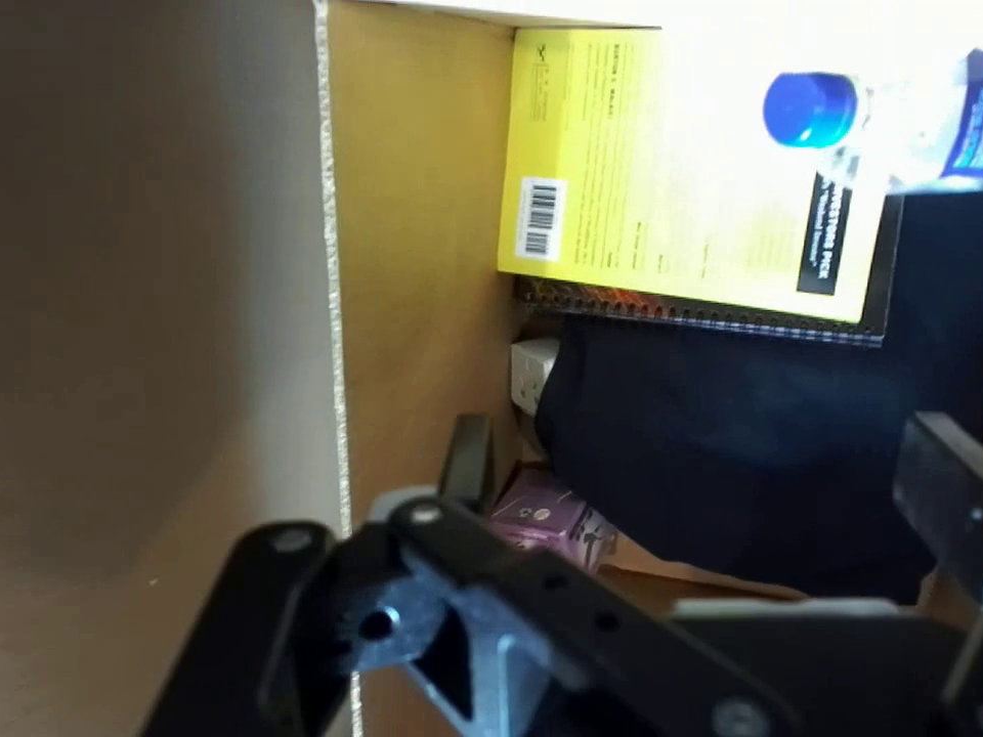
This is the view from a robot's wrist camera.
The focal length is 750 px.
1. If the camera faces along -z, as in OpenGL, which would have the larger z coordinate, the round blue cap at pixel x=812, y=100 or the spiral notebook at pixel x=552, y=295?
the round blue cap
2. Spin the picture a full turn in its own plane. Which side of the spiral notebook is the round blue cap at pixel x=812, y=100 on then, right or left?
right
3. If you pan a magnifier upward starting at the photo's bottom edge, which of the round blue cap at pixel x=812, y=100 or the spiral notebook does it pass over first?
the spiral notebook
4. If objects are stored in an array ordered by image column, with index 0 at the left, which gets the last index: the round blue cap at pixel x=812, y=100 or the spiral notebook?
the round blue cap
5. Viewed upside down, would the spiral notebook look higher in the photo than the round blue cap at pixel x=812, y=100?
yes
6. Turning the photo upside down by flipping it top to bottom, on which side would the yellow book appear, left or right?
right
